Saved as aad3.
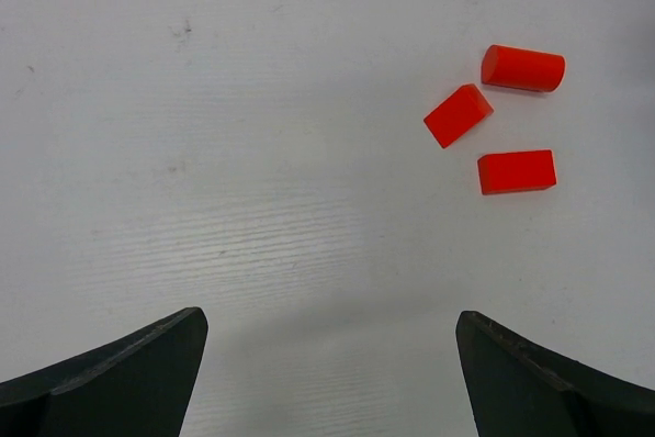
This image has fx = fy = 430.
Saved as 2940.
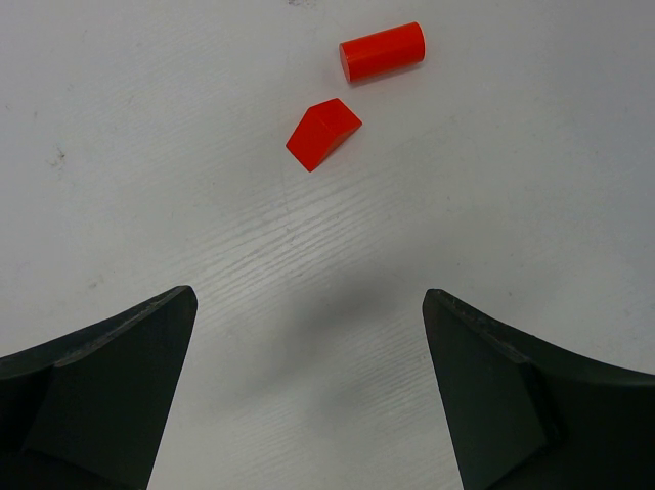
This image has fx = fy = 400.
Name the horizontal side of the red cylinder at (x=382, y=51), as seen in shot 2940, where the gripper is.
left
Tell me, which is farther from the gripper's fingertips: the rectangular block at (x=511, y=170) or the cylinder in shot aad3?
cylinder
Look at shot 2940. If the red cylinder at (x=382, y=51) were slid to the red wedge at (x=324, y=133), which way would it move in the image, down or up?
down
